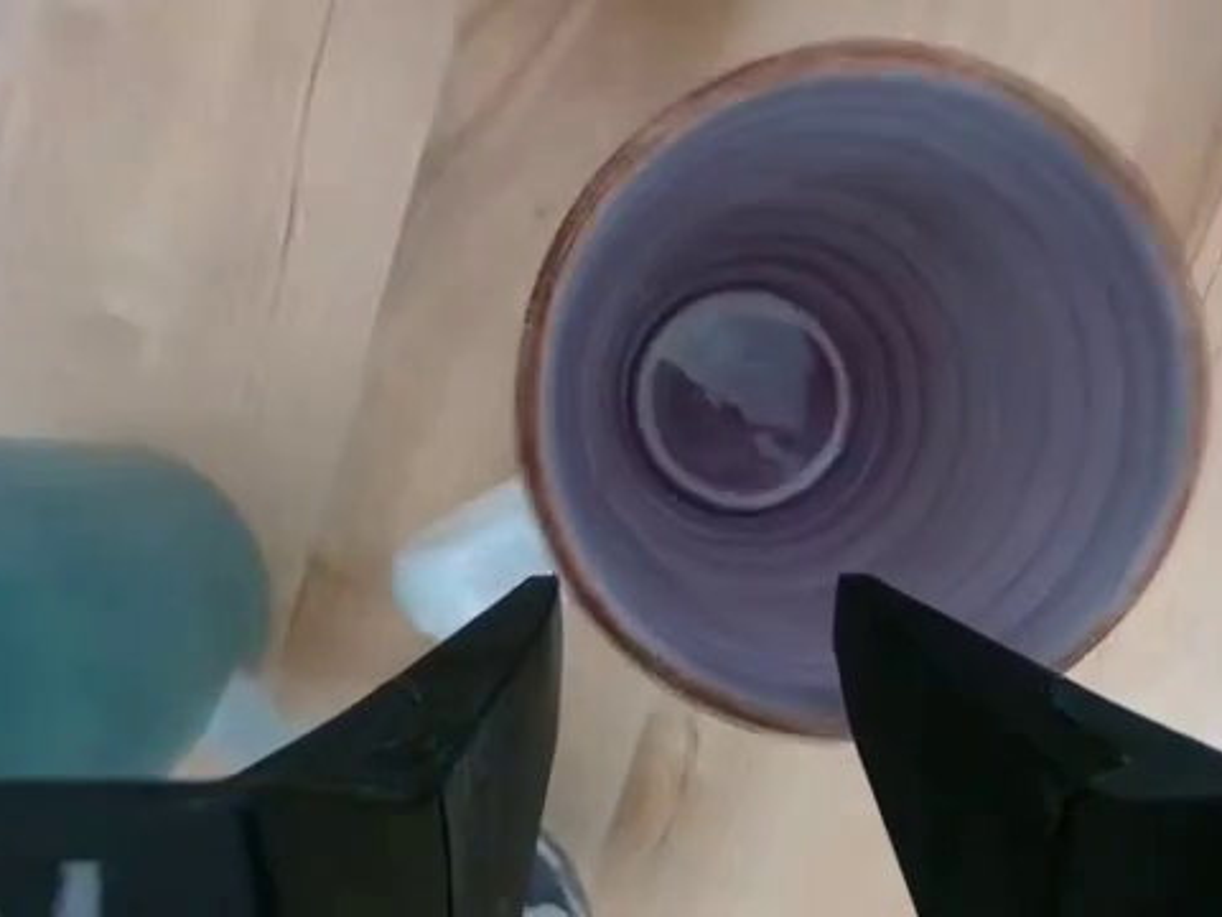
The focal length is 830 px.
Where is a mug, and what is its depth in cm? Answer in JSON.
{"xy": [866, 373], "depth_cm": 17.9}
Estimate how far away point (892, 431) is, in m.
0.170
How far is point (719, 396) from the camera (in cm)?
19.5
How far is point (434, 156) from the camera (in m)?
0.193
